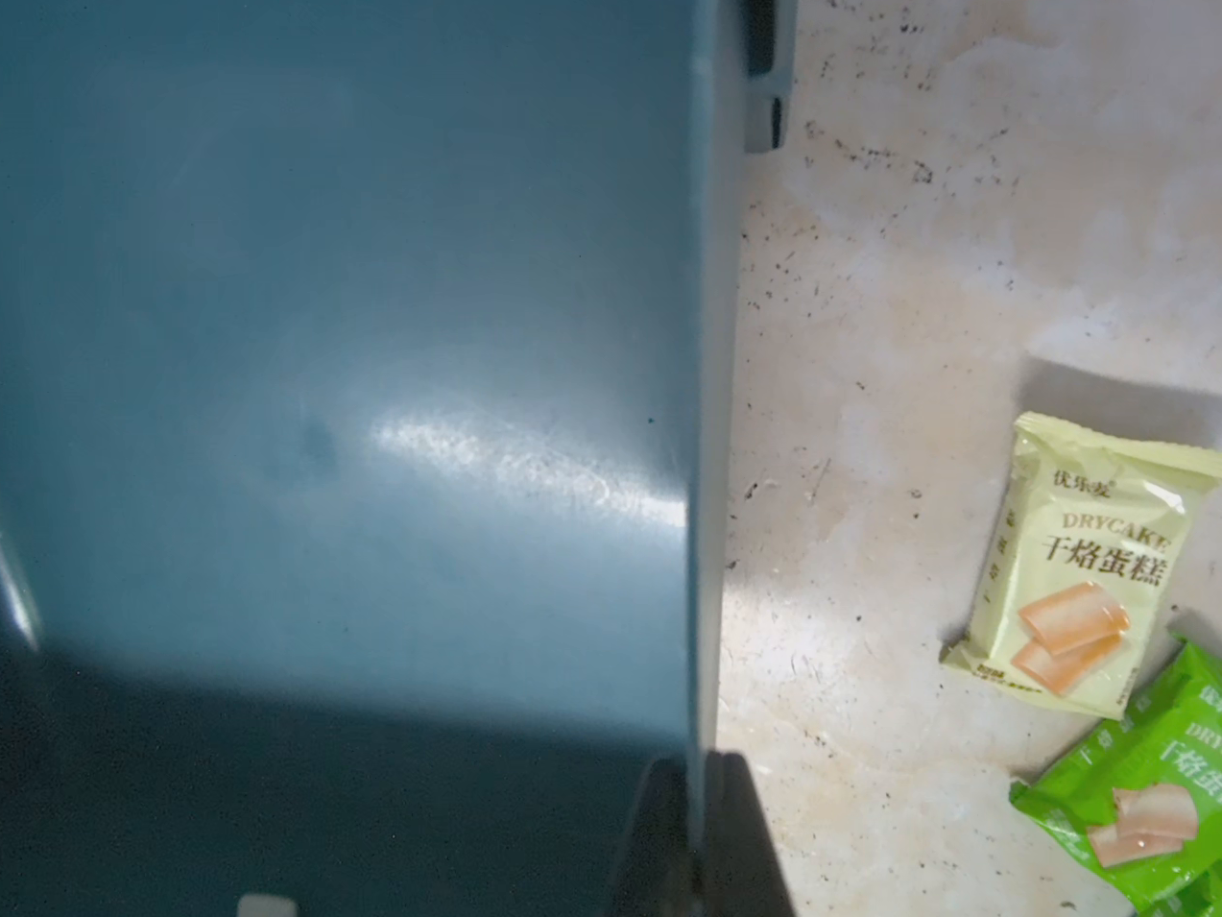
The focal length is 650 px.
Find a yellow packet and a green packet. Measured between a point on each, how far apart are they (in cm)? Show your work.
Yellow packet: pixel (1103, 499), depth ~ 17.4 cm
Green packet: pixel (1186, 771), depth ~ 18.8 cm
Offset in the image plane ~ 8.3 cm
Depth offset = 18.8 - 17.4 = 1.4 cm
Distance = sqrt(offset in the image plane**2 + depth offset**2) = sqrt(8.3**2 + 1.4**2) = 8.4 cm
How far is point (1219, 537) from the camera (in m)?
0.186
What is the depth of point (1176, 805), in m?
0.190
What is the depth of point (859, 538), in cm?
20.2
